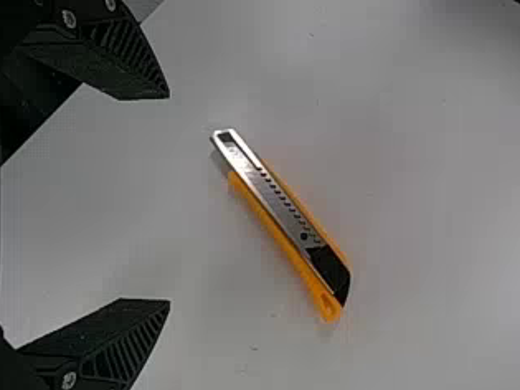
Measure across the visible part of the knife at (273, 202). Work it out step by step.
Physical span ≈ 15.0 cm
Opposite edges: (223, 129), (344, 303)
Apparent span = sqrt((344 - 223)^2 + (303 - 129)^2) = 212 px
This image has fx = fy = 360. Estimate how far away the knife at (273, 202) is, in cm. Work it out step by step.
Distance from the camera = focal length * physical span / apparent span = 360 * 15.0 / 212 = 25.5 cm
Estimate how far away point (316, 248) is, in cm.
24.2
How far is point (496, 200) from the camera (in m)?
0.301
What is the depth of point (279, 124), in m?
0.287
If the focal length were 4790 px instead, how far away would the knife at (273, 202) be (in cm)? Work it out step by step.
Distance from the camera = focal length * physical span / apparent span = 4790 * 15.0 / 212 = 338.9 cm
